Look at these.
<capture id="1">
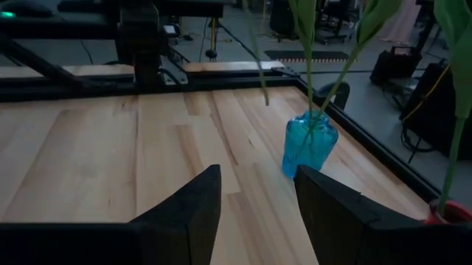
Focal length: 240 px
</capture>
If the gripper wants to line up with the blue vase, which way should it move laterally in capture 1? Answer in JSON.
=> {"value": "right"}
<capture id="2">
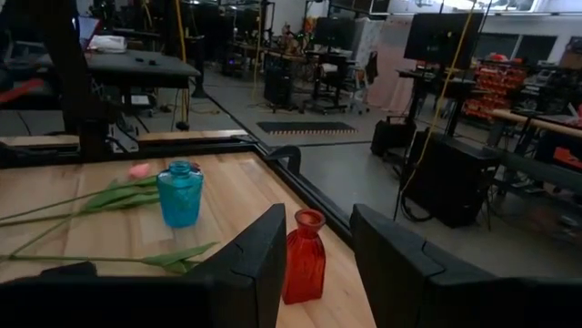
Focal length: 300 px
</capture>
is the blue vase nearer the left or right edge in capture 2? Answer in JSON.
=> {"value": "left"}
